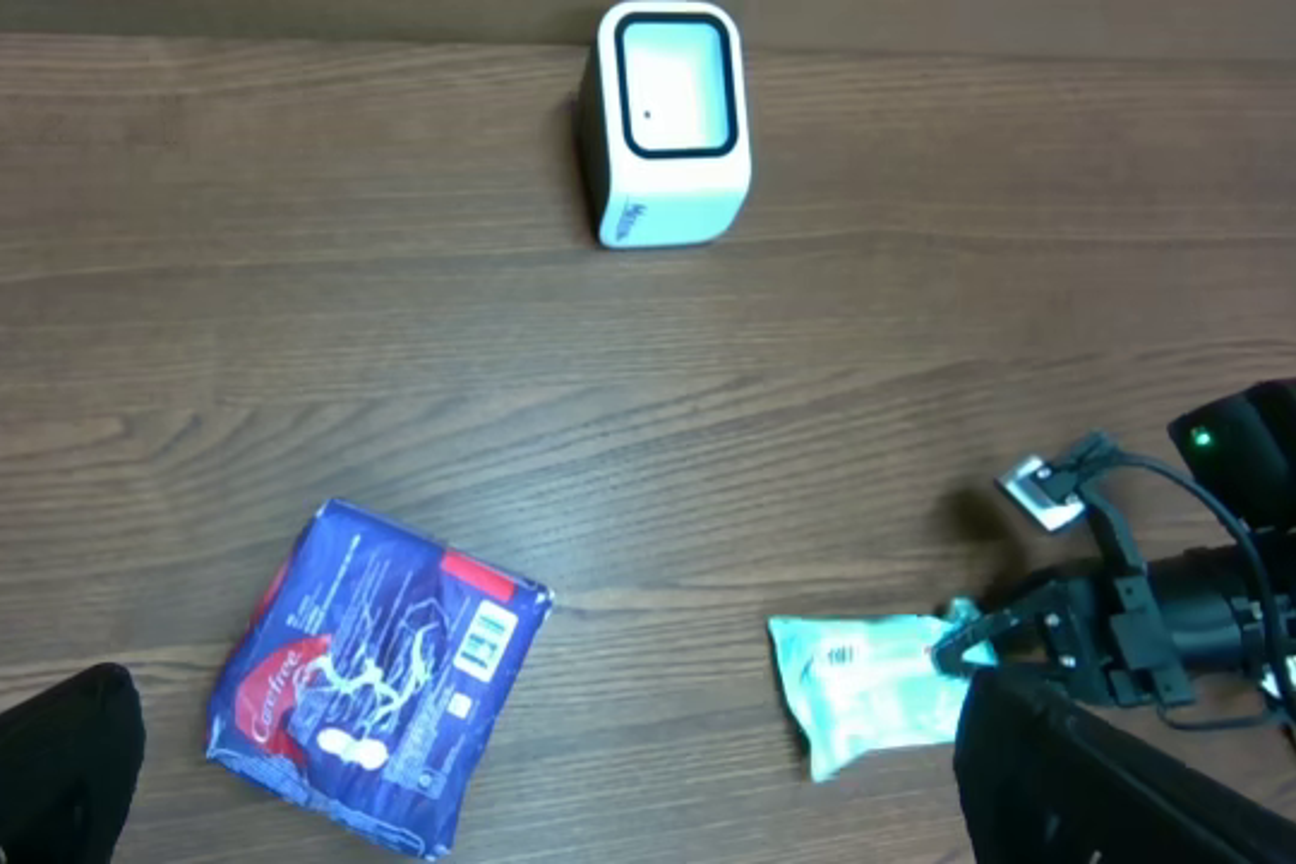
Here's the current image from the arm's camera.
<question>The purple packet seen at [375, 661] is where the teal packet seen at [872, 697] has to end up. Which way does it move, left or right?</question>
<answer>left</answer>
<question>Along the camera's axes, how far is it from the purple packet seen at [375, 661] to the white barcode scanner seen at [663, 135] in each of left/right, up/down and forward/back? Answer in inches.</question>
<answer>right 5.7 inches, up 10.8 inches, forward 4.2 inches</answer>
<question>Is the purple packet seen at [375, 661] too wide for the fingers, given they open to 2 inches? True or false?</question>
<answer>true</answer>
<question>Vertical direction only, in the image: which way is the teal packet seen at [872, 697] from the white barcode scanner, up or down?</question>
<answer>down</answer>
